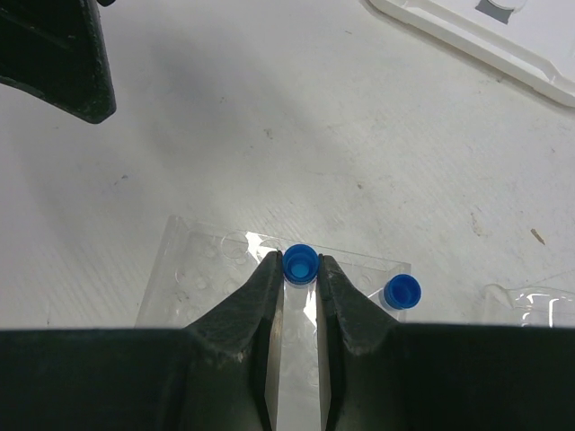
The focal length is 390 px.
The camera is separated from the spot at pixel [456, 164] by 266 mm.
distance from the spot at pixel [455, 109] to the spot at pixel [472, 92] is roughly 21 mm
The distance between the lens and the spot at pixel [399, 118] is 276 mm.
A string stretched from the spot at pixel [35, 79] to the spot at pixel [399, 118] would measure 219 mm.
The photo places the spot at pixel [283, 110] at a depth of 275 mm.
In camera coordinates, the spot at pixel [472, 92] has a depth of 285 mm.
The spot at pixel [455, 109] sits 280 mm from the camera.
From the viewpoint of this photo, the spot at pixel [35, 221] is 245 mm away.
